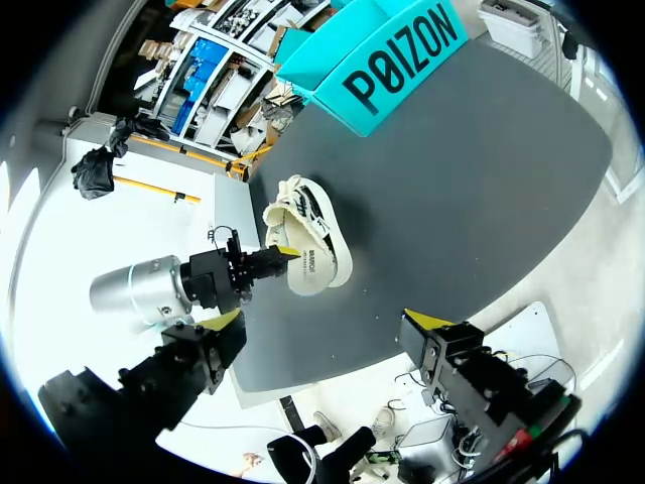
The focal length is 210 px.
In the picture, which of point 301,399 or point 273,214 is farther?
point 301,399

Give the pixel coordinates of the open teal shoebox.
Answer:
(398,59)

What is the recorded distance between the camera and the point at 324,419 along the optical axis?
3.792 ft

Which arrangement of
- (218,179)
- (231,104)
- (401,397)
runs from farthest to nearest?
(231,104), (401,397), (218,179)

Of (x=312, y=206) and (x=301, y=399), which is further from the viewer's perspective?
(x=301, y=399)

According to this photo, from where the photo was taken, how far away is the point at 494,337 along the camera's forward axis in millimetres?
605

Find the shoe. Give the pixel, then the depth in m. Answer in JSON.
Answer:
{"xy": [315, 242], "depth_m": 0.349}

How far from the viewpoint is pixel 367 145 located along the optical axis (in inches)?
15.24

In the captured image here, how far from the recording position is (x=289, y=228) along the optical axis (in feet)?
1.210

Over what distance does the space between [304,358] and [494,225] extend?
1.412 ft

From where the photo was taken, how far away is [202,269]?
0.258 metres

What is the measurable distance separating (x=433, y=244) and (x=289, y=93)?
1.729 metres

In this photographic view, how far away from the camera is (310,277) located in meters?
0.325

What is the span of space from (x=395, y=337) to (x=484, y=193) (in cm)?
25.1

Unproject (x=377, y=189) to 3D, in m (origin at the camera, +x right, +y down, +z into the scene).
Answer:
(0.093, -0.090, 0.357)

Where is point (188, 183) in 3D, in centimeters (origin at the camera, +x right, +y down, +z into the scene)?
(-144.0, -60.8, 187.2)

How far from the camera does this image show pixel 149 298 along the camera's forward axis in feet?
0.698

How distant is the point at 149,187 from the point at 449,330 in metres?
1.724

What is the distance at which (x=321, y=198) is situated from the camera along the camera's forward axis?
41.6 cm
